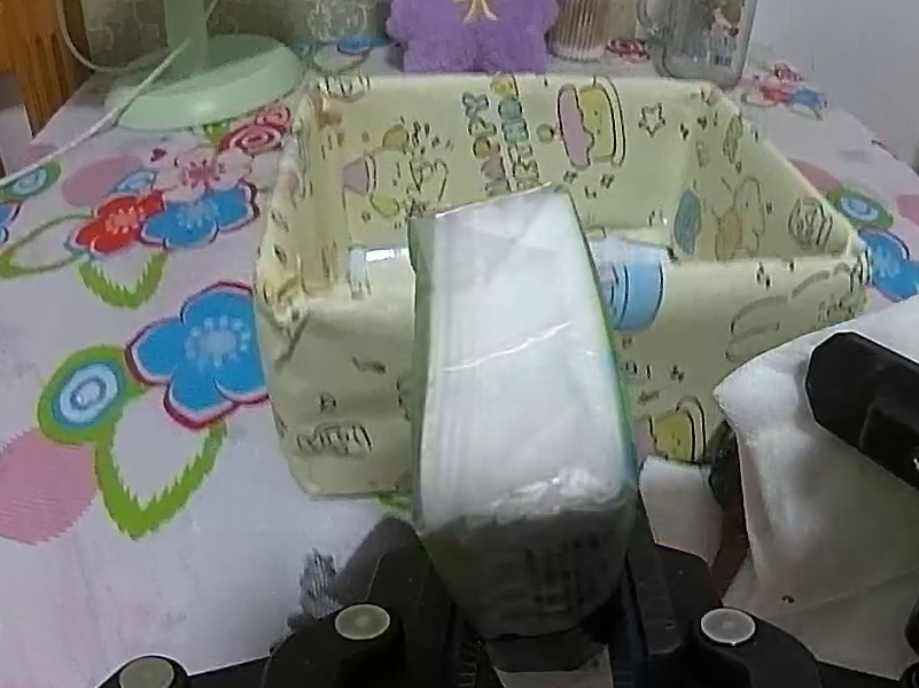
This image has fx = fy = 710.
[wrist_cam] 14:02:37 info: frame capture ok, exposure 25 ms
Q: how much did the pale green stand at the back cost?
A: i can't tell its price from the photo.
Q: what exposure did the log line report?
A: 25 ms
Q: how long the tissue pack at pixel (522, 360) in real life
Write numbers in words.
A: fifty-nine millimetres
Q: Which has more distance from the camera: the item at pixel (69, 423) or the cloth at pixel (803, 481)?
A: the item at pixel (69, 423)
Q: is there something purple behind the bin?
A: yes, there's a fuzzy purple thing behind it.
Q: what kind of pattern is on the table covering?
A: it has big colorful flowers and leaves on a pale background.
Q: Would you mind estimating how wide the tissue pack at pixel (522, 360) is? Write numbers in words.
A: twenty-two millimetres
